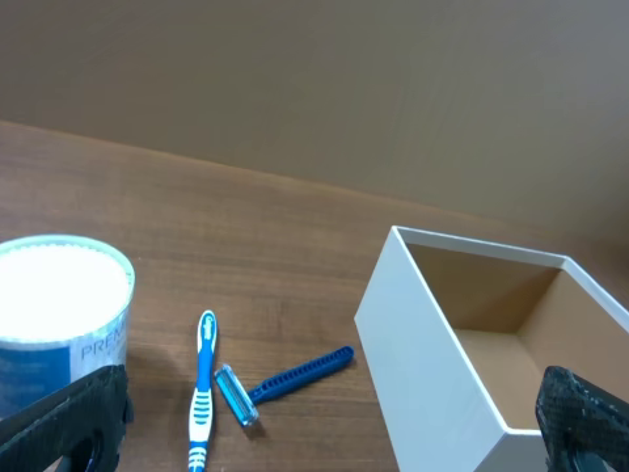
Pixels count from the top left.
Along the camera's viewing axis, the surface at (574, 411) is eight centimetres out.
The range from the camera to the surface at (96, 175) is forty-nine centimetres.
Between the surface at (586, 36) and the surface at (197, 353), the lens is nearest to the surface at (197, 353).
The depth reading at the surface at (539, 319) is forty centimetres.
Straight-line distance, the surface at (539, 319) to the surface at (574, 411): thirty-seven centimetres.
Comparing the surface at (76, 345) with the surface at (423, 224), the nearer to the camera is the surface at (76, 345).
